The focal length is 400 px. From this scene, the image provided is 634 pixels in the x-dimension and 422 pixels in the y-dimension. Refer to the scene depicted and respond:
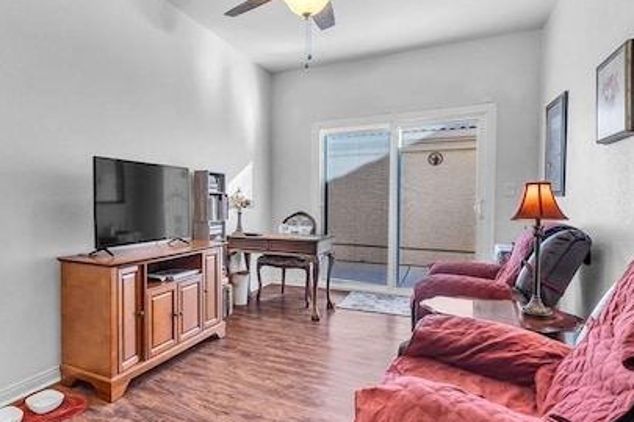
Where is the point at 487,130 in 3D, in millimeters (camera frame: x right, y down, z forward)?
(1700, -848, 4522)

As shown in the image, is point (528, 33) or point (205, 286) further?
point (528, 33)

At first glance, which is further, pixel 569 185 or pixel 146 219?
pixel 569 185

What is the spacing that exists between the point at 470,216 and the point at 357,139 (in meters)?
1.59

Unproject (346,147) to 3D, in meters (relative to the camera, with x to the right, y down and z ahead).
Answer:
(0.32, -0.81, 5.20)

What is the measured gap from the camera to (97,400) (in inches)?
84.3

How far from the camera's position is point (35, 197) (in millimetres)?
2109

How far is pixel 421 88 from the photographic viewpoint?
15.4ft

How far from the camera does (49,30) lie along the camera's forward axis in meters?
2.16

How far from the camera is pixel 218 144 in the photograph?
408cm

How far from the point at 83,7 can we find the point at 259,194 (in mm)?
2987

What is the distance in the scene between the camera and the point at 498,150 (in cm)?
452

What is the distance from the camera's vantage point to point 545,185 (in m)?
2.24

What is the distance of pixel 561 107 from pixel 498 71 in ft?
3.83

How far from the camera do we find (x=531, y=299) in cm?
227

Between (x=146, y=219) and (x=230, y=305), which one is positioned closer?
(x=146, y=219)

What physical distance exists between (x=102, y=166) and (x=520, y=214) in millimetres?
2332

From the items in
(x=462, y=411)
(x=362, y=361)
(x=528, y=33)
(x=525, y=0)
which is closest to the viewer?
(x=462, y=411)

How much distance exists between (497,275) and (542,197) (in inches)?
43.3

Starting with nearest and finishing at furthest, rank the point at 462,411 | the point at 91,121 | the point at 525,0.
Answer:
the point at 462,411 < the point at 91,121 < the point at 525,0

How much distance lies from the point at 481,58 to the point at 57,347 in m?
4.65

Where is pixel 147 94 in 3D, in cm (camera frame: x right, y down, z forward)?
(-137, -94, 301)

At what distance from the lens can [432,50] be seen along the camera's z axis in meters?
4.64
